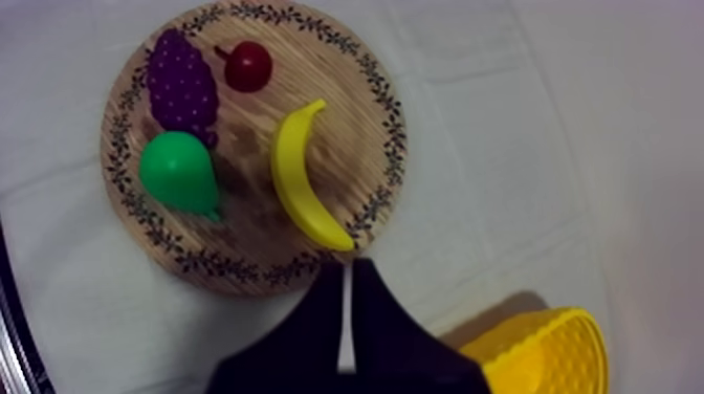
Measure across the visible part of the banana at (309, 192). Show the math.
Physical size ~ 12.4 cm
Edges: (293, 111), (320, 243)
Size in the image = sqrt((320 - 293)**2 + (243 - 111)**2) = 135 px
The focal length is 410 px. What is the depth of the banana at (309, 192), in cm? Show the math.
Depth = focal length * physical size / size in the image = 410 * 12.4 / 135 = 37.7 cm
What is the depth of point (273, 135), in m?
0.36
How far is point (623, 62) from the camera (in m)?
0.41
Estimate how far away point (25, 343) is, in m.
0.28
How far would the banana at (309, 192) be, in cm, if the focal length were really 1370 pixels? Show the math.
Depth = focal length * physical size / size in the image = 1370 * 12.4 / 135 = 125.8 cm
